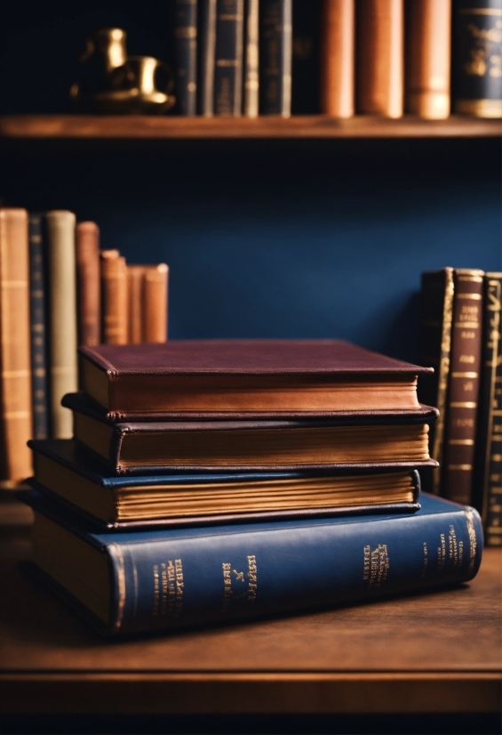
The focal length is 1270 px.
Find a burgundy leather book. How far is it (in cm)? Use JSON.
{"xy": [245, 377], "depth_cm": 80.5}
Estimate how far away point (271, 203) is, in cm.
109.6
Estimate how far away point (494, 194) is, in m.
1.097
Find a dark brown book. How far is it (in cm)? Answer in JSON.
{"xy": [250, 441], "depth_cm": 80.7}
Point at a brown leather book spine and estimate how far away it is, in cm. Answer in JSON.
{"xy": [464, 386], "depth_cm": 94.9}
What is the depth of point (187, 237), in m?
1.094
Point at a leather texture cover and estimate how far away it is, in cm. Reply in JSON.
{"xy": [275, 563], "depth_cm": 78.2}
